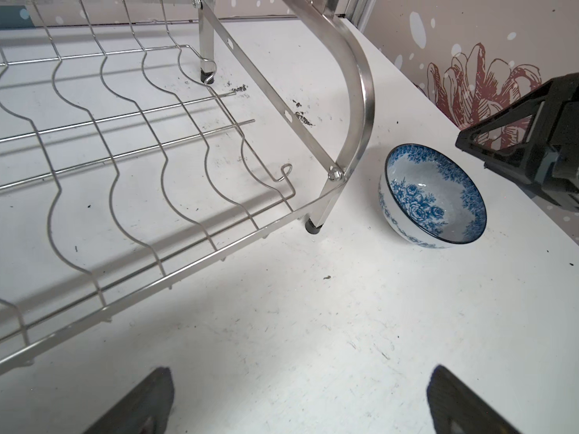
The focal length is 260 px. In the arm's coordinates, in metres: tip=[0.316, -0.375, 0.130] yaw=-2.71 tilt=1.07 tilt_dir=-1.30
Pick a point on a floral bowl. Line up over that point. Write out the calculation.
Floral bowl: pixel (432, 203)
Going straight down, the gripper lands at: (250, 397)
Gap right in the picture ≈ 0.197 m
Gap up in the picture ≈ 0.187 m
Picture right, in the arm's axes = (cos(yaw), sin(yaw)) = (cos(-2.71), sin(-2.71)) = (-0.908, -0.418)
Picture up, in the arm's axes = (-sin(yaw), cos(yaw)) = (0.418, -0.908)
Move = gap right × picture right + gap up × picture up = 0.197 × (-0.908, -0.418) + 0.187 × (0.418, -0.908) = (-0.101, -0.252) m
Goal = tip + move = (0.316, -0.375) + (-0.101, -0.252) = (0.215, -0.627) m
Distance to move = √((-0.101)² + (-0.252)²) = 0.271 m
Already lined up (within 0.02 m)? 0.271 ≥ 0.02, so no
